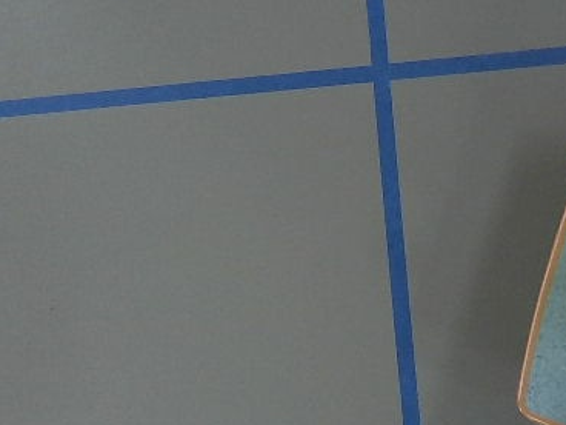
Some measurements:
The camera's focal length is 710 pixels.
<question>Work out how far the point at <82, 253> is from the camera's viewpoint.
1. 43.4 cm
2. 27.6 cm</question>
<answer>1.</answer>
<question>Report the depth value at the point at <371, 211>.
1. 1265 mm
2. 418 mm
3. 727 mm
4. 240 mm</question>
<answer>2.</answer>
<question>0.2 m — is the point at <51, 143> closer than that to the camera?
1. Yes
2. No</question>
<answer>2.</answer>
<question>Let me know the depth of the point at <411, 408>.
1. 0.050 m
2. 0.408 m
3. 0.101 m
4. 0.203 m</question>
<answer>2.</answer>
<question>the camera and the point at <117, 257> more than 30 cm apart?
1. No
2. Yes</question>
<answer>2.</answer>
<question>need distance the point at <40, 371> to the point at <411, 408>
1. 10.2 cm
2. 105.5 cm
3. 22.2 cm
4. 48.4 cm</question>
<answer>3.</answer>
